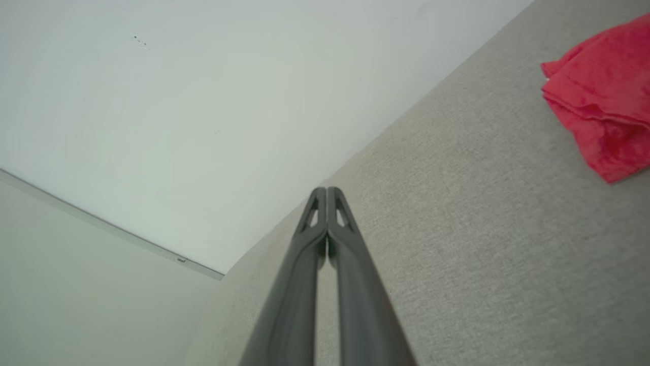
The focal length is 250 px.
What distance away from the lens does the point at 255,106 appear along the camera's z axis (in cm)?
64.4

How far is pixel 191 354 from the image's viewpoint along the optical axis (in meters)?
0.572

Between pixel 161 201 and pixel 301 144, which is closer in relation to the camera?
pixel 301 144

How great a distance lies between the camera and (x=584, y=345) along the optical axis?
0.122 meters

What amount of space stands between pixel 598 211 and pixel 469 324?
0.110 metres

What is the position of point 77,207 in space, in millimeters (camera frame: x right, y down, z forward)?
(-974, 116, 941)

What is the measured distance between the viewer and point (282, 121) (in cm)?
66.3

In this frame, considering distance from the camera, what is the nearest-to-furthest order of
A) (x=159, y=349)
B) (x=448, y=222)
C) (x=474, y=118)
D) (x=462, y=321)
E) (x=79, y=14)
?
(x=462, y=321) → (x=448, y=222) → (x=474, y=118) → (x=79, y=14) → (x=159, y=349)

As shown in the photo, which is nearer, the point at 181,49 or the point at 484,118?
the point at 484,118

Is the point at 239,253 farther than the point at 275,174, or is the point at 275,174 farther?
the point at 239,253

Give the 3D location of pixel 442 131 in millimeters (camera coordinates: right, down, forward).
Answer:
(149, -59, 308)

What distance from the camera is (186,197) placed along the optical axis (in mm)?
856

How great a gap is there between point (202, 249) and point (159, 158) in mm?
451

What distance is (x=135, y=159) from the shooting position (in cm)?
77.9

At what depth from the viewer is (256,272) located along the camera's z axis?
0.523 meters

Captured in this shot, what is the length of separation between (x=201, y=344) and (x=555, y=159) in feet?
2.321

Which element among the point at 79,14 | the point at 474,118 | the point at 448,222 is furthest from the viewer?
the point at 79,14

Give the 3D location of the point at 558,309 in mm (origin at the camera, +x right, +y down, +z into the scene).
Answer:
(139, 78, 138)

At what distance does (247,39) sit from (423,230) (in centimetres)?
55.1

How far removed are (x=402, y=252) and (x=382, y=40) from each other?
1.564 ft

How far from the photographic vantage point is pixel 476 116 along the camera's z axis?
0.908 ft

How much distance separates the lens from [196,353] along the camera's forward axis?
1.783ft

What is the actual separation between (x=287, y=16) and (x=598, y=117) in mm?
545
